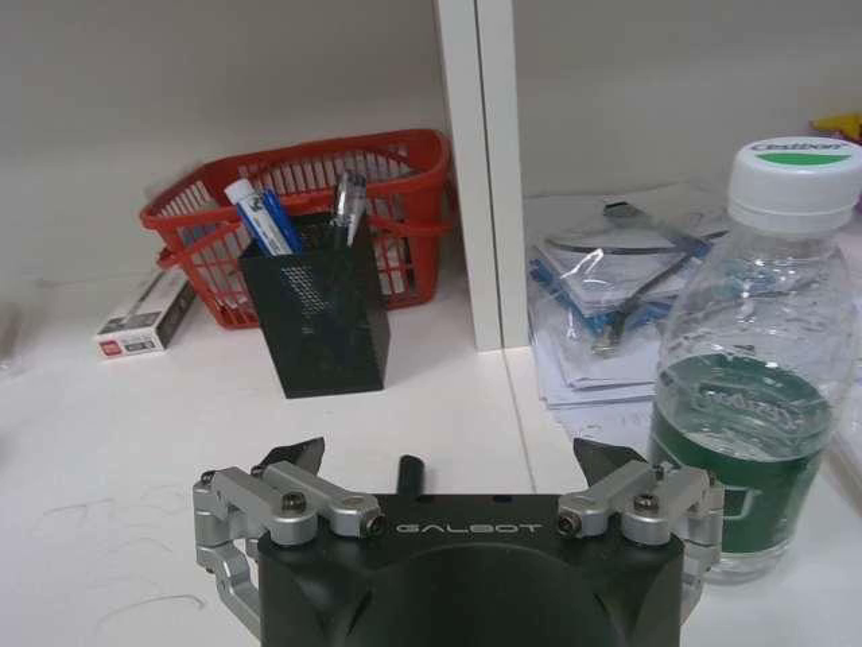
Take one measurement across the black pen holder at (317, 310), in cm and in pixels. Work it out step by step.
Real size: about 12.9 cm
Edge pixels: (298, 218), (334, 393)
Apparent size = sqrt((334 - 298)^2 + (393 - 218)^2) = 179 px
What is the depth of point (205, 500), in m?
0.16
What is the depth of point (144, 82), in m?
0.51
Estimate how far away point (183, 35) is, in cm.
48.5
